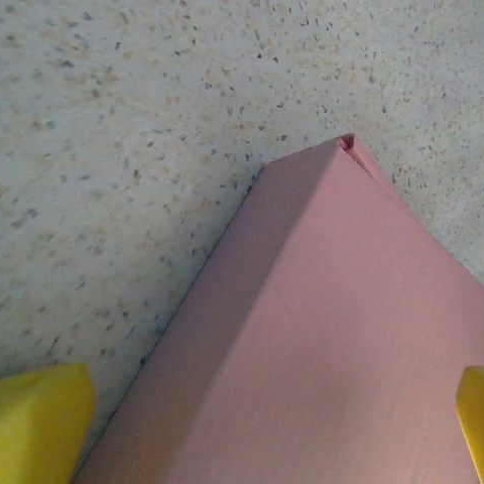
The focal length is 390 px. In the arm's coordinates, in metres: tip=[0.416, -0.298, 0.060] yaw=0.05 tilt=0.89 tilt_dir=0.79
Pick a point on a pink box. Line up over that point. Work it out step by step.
Pink box: pixel (319, 345)
Going straight down, the gripper lands at: (268, 384)
Offset right in the image ≈ 0.016 m
Offset up in the image ≈ 0.008 m
Image right, in the arm's axes = (cos(yaw), sin(yaw)) = (cos(0.05), sin(0.05)) = (0.999, 0.050)
Image up, in the arm's axes = (-sin(yaw), cos(yaw)) = (-0.050, 0.999)
Move = offset right × image right + offset up × image up = 0.016 × (0.999, 0.050) + 0.008 × (-0.050, 0.999) = (0.016, 0.009) m
New position = tip + move = (0.416, -0.298) + (0.016, 0.009) = (0.432, -0.289) m
Distance to move = √(0.016² + 0.009²) = 0.018 m
Already lined up (within 0.02 m)? 0.018 < 0.02, so yes
